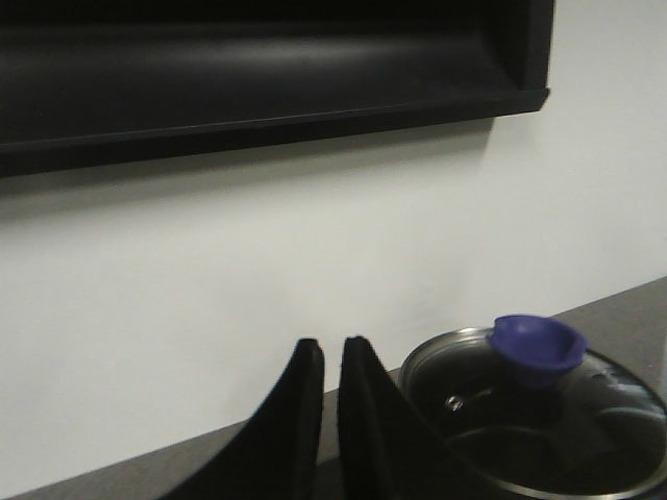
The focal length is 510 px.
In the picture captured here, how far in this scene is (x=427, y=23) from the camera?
20.12 inches

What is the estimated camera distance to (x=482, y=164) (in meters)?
0.610

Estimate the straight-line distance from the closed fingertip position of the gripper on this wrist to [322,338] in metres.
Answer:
0.462

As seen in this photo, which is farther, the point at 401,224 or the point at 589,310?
the point at 589,310

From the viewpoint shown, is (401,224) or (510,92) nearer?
(510,92)

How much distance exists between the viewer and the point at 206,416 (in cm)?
53.2

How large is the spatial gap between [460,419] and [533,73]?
370 mm

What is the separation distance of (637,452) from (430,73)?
35.4cm

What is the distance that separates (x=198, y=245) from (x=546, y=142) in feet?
1.460

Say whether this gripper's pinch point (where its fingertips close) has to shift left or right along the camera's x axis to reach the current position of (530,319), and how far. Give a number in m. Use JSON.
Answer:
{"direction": "right", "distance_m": 0.129}

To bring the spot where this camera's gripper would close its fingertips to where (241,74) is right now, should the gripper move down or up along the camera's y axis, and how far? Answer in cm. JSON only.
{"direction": "up", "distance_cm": 15.8}

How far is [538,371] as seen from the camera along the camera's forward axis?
0.979 feet

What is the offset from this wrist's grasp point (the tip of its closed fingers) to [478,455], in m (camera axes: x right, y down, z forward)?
(0.080, 0.092, 0.170)

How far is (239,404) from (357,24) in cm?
39.9

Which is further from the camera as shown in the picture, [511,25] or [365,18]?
[511,25]

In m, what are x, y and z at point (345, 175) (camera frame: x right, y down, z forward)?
(0.012, -0.056, 0.532)

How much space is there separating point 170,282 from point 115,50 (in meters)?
0.204

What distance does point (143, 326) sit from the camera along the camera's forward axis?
1.556ft

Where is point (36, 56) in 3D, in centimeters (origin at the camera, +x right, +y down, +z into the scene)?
(-20.4, -11.8, 35.6)

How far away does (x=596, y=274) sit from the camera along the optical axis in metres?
0.751

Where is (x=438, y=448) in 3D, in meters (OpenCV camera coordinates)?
(0.015, 0.031, 0.072)

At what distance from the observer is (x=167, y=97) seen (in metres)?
0.387

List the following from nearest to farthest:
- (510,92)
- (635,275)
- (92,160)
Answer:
(92,160) < (510,92) < (635,275)

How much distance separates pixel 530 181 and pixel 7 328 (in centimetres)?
58.1

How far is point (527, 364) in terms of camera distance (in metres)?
0.299

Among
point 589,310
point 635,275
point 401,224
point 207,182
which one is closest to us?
point 207,182

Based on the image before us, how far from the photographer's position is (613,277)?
2.526 ft
